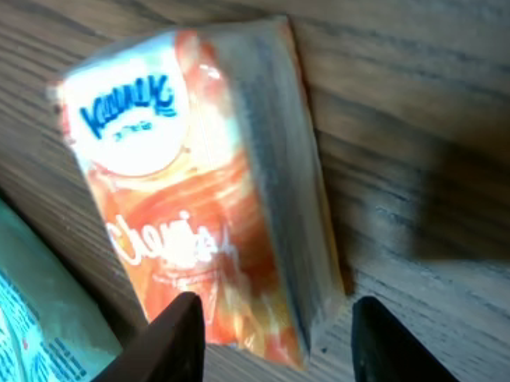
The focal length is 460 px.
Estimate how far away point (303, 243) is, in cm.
10.0
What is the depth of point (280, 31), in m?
0.093
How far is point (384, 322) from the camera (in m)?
0.077
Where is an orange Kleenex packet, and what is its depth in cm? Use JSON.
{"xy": [185, 119], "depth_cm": 8.7}
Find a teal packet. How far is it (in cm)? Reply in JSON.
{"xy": [32, 343], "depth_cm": 16.4}
